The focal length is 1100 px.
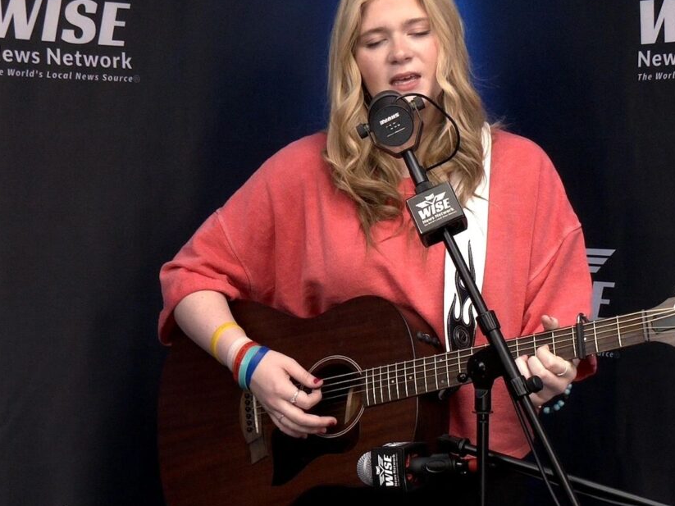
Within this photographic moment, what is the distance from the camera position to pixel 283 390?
207 centimetres

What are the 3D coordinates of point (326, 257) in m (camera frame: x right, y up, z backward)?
(-0.02, -0.01, -2.22)

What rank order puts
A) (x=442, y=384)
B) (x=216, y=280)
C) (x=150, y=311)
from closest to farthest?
(x=442, y=384) < (x=216, y=280) < (x=150, y=311)

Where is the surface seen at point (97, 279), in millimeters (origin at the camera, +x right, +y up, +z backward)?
(-586, -64, -2703)

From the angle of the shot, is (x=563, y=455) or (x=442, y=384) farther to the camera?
(x=563, y=455)

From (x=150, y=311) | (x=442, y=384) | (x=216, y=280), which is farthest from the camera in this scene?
(x=150, y=311)

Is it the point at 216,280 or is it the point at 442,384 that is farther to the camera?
the point at 216,280

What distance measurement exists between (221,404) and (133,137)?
2.52ft

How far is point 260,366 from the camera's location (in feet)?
6.91

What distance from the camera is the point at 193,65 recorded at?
2.80 metres

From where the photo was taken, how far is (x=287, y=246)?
2.33m

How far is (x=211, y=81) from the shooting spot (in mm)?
2830

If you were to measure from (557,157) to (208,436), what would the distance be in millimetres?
1185

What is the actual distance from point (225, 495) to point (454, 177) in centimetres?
81

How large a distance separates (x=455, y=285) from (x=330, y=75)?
543 mm

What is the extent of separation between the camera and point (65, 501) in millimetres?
2693

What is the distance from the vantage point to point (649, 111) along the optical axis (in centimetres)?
267

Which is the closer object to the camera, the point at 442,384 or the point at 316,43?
the point at 442,384

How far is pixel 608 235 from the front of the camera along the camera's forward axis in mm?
2758

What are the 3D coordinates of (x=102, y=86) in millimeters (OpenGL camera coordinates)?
(-570, 404, -2679)

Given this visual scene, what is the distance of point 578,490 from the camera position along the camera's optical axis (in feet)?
5.33

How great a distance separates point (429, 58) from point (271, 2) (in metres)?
0.83

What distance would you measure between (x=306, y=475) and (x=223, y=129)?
1.06 meters
